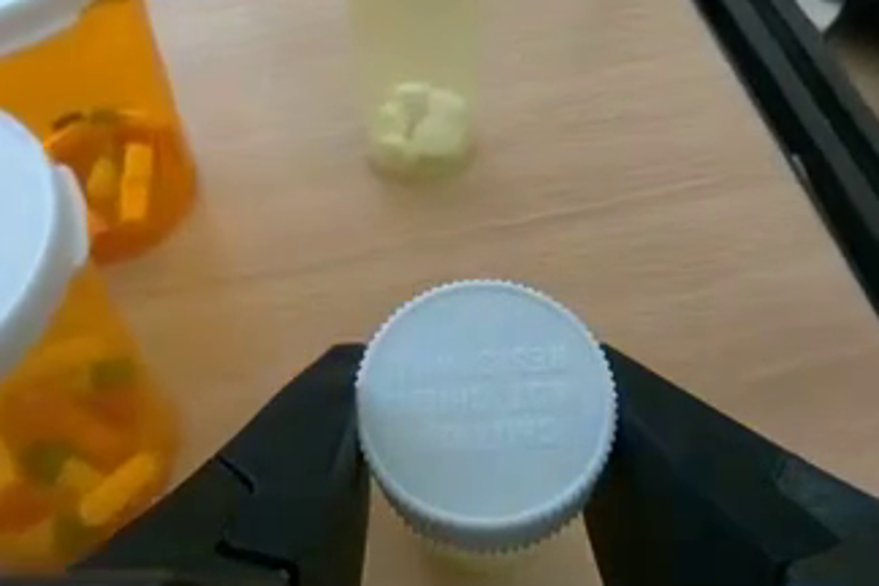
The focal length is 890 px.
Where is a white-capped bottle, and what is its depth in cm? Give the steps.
Pixel: (489, 411)
Edges: (486, 280), (486, 552)
Apparent span = 552 − 280 = 272 px
Real span ≈ 2.5 cm
Distance = focal length × real span ÷ apparent span = 890 × 2.5 ÷ 272 = 8.2 cm
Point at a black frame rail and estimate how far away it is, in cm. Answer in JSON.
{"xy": [855, 145], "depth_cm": 21.9}
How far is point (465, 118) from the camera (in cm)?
16.9
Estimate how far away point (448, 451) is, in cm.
7.8
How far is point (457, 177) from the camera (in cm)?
17.9
